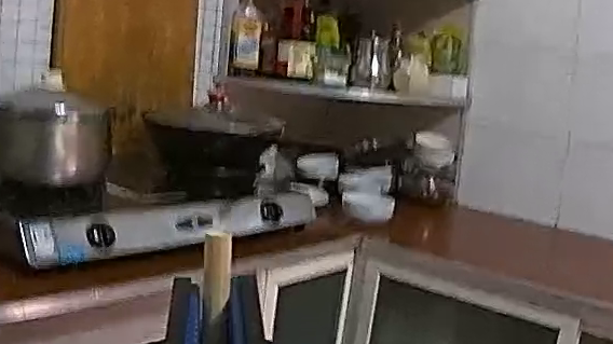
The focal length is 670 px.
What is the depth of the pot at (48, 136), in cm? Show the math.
Real span ≈ 18.5 cm
Edge pixels: (34, 86), (55, 186)
Span in pixels = √((55 − 34)² + (186 − 86)²) = 102 px
Distance from the camera = focal length × real span ÷ span in pixels = 670 × 18.5 ÷ 102 = 121.5 cm
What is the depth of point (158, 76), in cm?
175.8
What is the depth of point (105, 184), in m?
1.362
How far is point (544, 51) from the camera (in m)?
1.713
